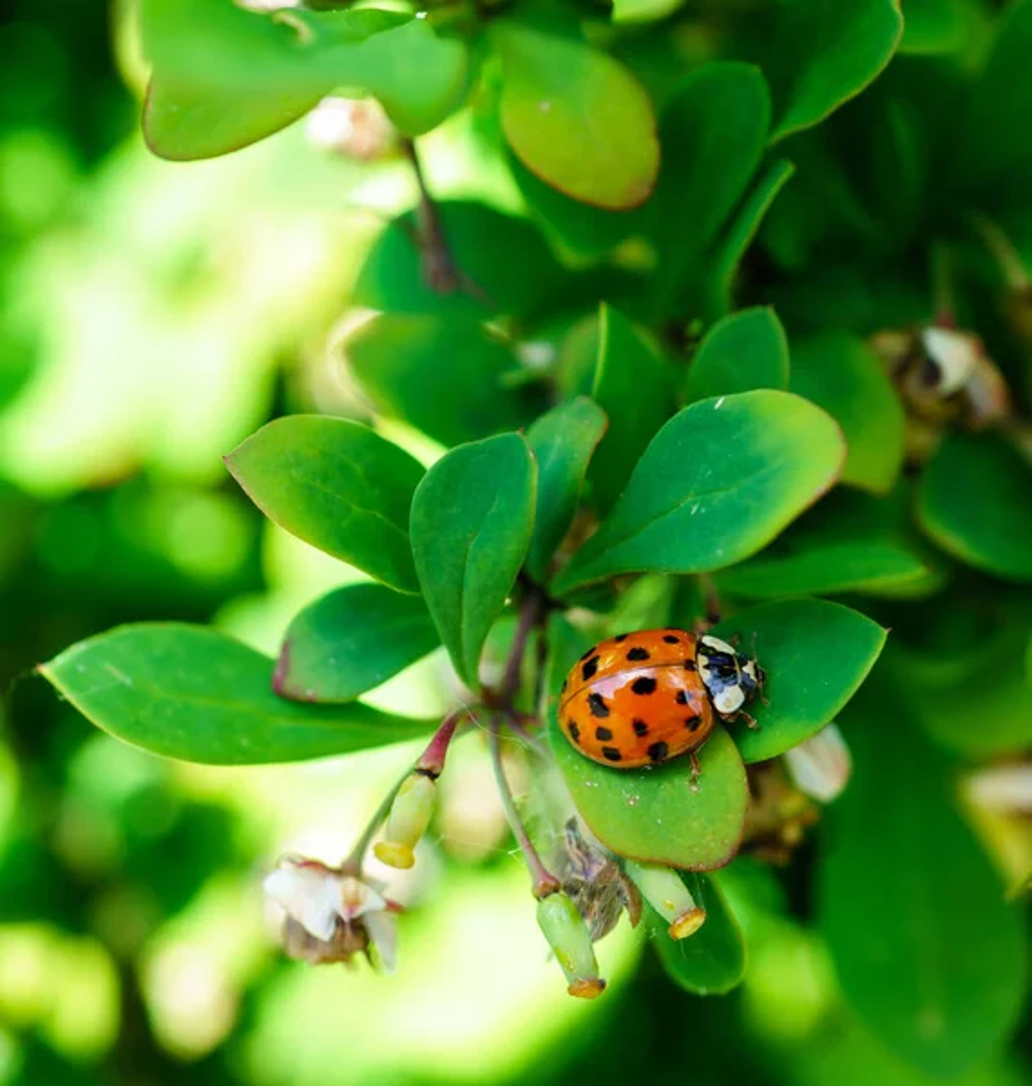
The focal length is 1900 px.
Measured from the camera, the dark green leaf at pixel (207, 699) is 7.1 cm away.
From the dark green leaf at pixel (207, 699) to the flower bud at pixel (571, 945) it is 1.7 cm.
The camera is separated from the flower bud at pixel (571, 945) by 6.4 cm.
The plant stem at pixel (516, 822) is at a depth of 6.7 cm.
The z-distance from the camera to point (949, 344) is 8.0 cm.
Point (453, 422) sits 8.1 cm from the camera.
